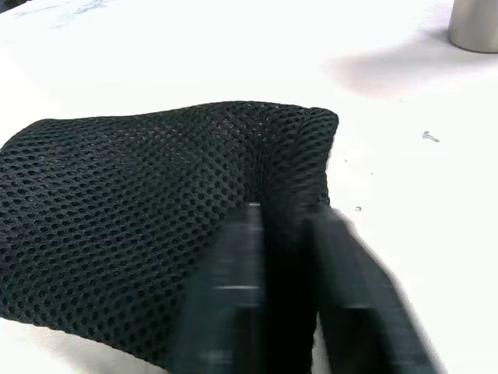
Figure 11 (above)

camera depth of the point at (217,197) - 0.113 metres
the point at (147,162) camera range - 0.131 metres
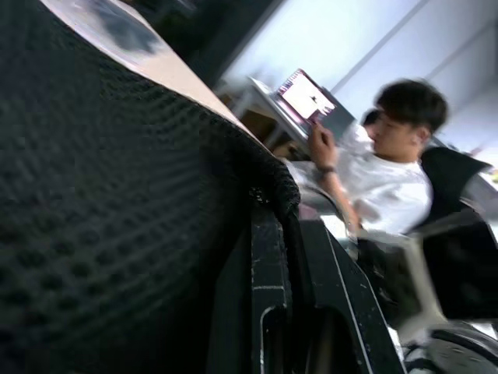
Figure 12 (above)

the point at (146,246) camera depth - 0.071 metres
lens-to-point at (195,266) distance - 0.077 metres
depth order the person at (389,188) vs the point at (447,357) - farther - The person at (389,188)
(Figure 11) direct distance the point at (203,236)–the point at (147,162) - 0.047 metres
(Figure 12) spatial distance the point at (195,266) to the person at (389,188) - 0.952 metres
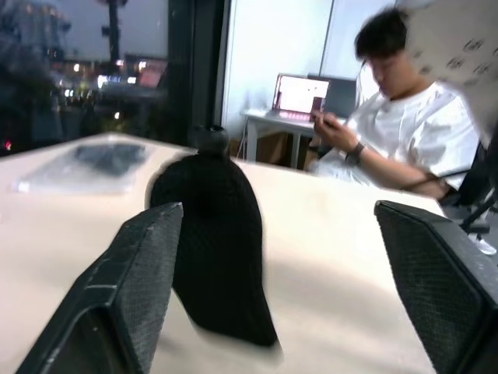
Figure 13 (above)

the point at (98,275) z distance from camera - 0.061 metres
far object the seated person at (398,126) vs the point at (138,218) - The seated person at (398,126)
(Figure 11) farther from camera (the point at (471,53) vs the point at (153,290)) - The point at (471,53)
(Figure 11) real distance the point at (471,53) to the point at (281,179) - 0.162 metres
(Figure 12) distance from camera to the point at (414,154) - 0.975 metres
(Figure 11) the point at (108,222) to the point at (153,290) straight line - 0.036 metres
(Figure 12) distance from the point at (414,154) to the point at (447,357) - 0.850 metres
